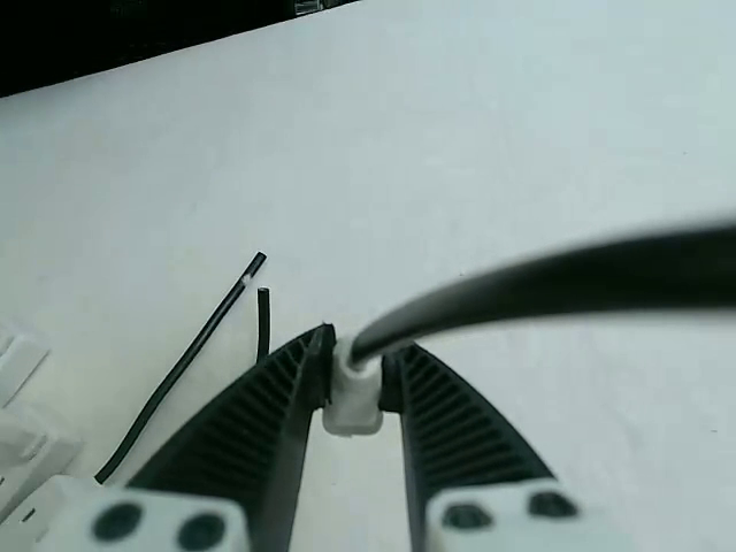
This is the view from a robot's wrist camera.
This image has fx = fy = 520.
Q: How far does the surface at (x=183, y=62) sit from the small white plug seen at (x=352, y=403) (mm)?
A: It comes to 310 mm.
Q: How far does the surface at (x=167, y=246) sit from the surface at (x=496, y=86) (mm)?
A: It comes to 204 mm.
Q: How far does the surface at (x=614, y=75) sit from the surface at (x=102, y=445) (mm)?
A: It comes to 323 mm.
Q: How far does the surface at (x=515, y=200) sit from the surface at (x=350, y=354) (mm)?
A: It comes to 175 mm.
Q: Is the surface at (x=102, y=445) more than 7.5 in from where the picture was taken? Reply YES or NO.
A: YES
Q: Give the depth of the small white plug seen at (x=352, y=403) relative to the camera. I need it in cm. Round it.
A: The small white plug seen at (x=352, y=403) sits about 12 cm away.
